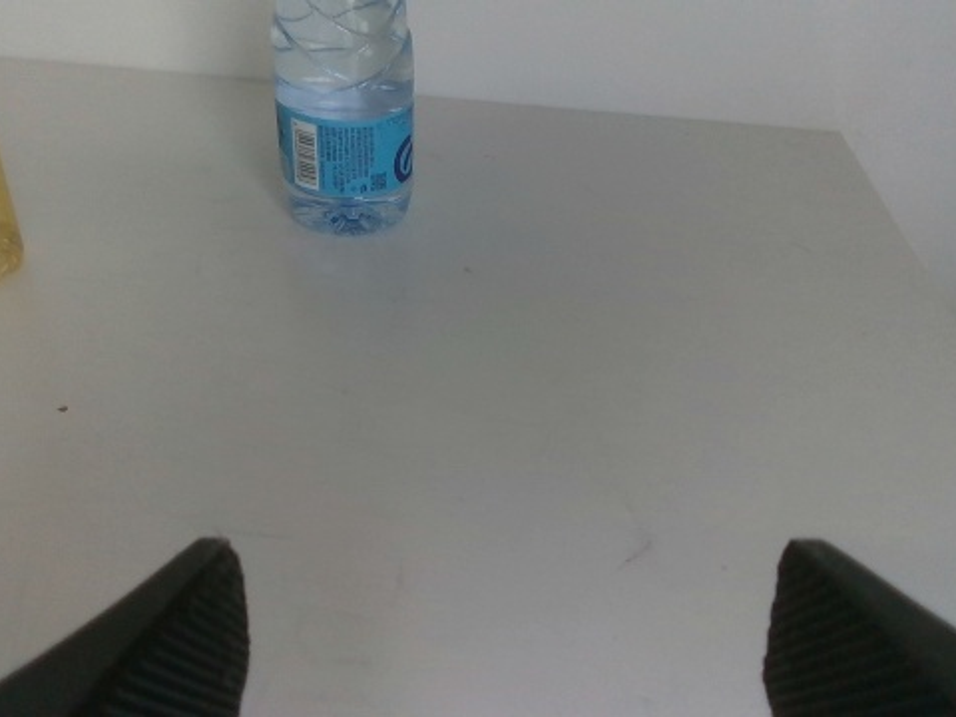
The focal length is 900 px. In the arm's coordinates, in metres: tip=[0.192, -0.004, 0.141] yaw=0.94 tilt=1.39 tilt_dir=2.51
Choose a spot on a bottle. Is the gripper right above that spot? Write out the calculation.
Bottle: pixel (339, 38)
Where the gripper would land: below the picture
Offset right in the picture: about -0.064 m
Offset up in the picture: about 0.332 m
Picture right, in the arm's axes = (cos(yaw), sin(yaw)) = (cos(0.94), sin(0.94)) = (0.590, 0.808)
Picture up, in the arm's axes = (-sin(yaw), cos(yaw)) = (-0.808, 0.590)
Move = offset right * picture right + offset up * picture up = -0.064 * (0.590, 0.808) + 0.332 * (-0.808, 0.590) = (-0.306, 0.144) m
New position = tip + move = (0.192, -0.004) + (-0.306, 0.144) = (-0.114, 0.140) m
Distance to move = sqrt((-0.306)^2 + 0.144^2) = 0.338 m
Lined up (within 0.02 m)? 0.338 >= 0.02, so no
